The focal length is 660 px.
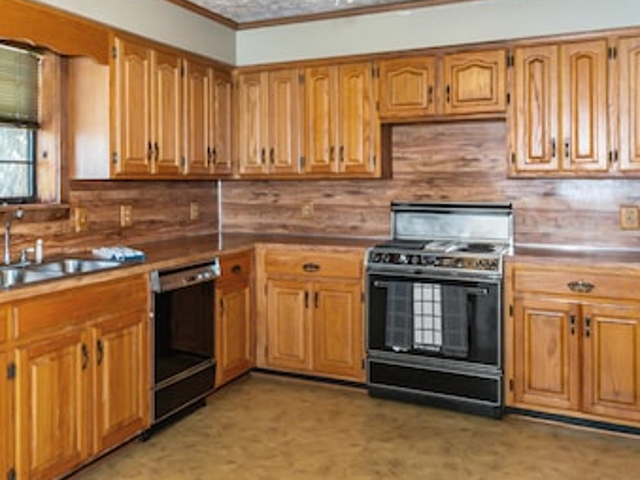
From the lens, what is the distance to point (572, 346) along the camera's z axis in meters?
3.77

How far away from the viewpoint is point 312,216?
4.92m

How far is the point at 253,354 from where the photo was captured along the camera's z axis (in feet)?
14.8

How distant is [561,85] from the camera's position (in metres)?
3.95

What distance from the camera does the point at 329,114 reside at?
450cm

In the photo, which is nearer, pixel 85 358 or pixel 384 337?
pixel 85 358

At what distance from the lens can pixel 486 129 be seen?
14.4 feet

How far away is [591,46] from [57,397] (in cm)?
340

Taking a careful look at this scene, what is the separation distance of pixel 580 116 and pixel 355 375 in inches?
80.8

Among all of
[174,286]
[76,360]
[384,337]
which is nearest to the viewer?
[76,360]

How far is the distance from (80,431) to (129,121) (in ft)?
5.49

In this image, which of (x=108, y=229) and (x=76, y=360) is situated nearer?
(x=76, y=360)

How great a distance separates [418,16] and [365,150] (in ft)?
3.05

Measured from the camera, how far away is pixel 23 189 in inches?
135

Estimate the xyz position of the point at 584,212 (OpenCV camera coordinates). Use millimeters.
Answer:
(1607, -181, 4221)

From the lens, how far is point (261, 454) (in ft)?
10.9

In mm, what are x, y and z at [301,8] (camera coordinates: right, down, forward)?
(-130, -1568, 4337)

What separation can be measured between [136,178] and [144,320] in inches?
35.2

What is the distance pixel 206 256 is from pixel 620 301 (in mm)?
2225

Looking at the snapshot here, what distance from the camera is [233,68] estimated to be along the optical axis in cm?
471

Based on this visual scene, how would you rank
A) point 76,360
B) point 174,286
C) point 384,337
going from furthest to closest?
point 384,337
point 174,286
point 76,360

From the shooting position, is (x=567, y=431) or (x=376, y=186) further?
(x=376, y=186)

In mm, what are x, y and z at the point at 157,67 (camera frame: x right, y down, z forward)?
(-992, -1054, 3852)
